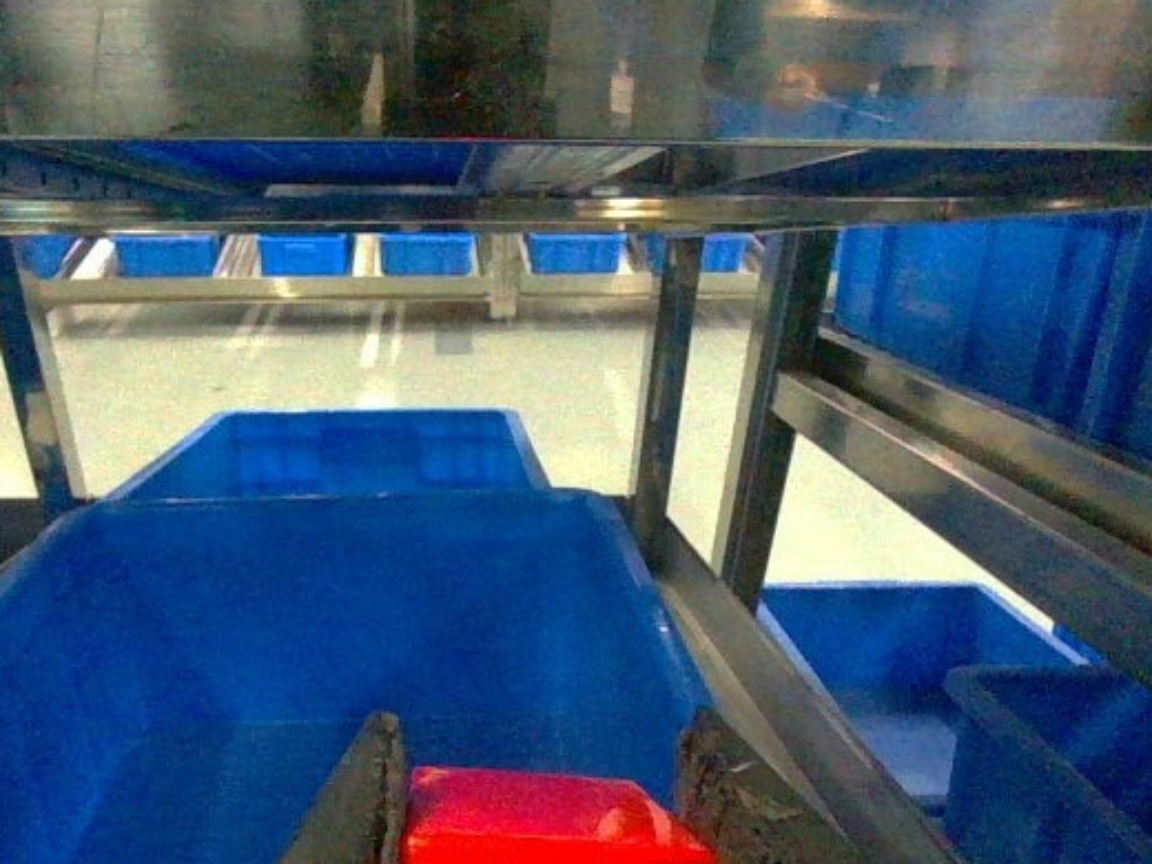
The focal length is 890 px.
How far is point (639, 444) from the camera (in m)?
0.994
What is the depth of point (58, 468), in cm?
95.5
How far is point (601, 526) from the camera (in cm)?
52.0
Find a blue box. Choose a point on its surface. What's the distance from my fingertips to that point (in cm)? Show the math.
Where the fingertips would meet: pixel (541, 748), depth ≈ 10.1 cm
Blue box: pixel (300, 453), depth ≈ 100.2 cm
Forward = object depth - fingertip depth = 100.2 - 10.1 = 90.1 cm
Right of the fingertips ≈ -19.1 cm
Down from the fingertips ≈ -12.9 cm
Distance = √(forward² + right² + down²) = √(90.1² + (-19.1)² + (-12.9)²) = 93.0 cm
